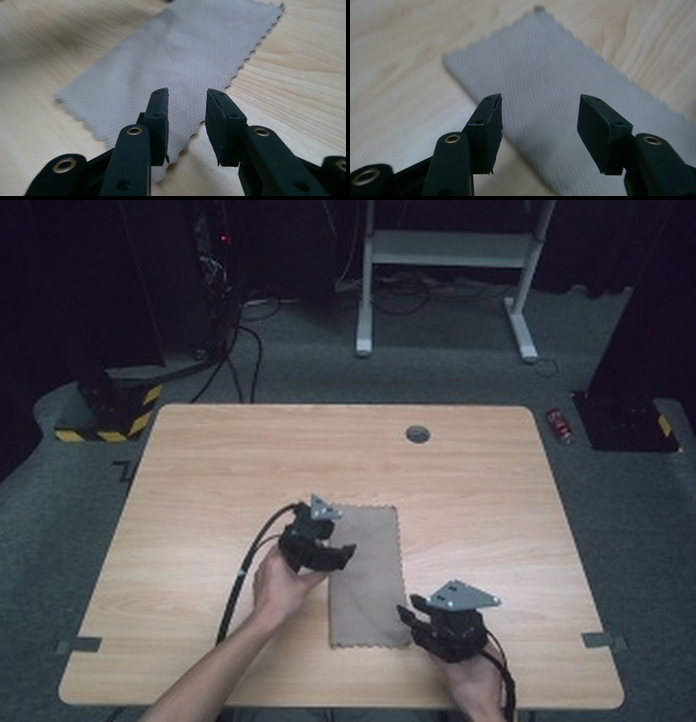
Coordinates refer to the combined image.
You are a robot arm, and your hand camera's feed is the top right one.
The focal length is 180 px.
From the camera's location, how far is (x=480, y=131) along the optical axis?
7.3cm

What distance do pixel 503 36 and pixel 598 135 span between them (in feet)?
0.464

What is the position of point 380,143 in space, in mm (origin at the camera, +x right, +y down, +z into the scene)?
(-108, 34, 133)

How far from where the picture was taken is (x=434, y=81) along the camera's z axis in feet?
0.516

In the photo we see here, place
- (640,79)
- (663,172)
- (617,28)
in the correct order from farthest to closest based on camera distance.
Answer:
1. (617,28)
2. (640,79)
3. (663,172)

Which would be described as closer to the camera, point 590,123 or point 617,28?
point 590,123

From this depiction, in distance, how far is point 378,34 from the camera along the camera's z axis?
176 mm

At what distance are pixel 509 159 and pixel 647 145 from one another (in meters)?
0.093

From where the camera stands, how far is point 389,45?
171mm

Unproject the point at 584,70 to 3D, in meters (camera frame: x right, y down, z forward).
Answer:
(0.059, -0.026, 0.169)

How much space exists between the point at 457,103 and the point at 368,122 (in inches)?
2.76

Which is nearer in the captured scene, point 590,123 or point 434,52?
point 590,123

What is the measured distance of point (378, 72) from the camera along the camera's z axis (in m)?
0.158

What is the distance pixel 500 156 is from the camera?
0.436ft

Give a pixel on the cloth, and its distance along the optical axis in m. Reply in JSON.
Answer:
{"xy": [546, 74], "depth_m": 0.165}

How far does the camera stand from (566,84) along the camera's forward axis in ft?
0.530

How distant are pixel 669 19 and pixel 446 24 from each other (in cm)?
25.1

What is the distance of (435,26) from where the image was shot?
184 millimetres
